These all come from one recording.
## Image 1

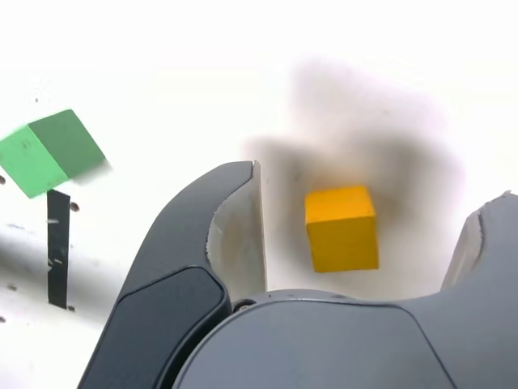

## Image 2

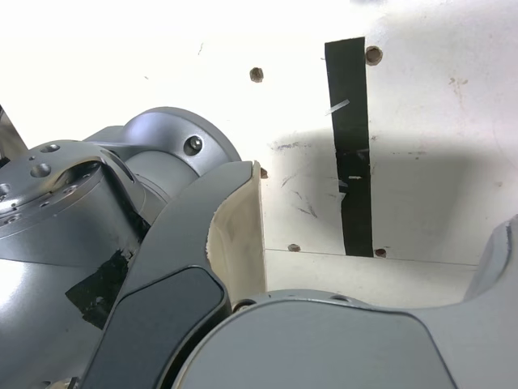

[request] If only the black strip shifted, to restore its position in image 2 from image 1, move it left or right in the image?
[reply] right
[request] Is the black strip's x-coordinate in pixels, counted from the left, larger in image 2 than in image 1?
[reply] yes
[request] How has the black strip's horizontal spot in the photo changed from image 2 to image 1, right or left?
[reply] left
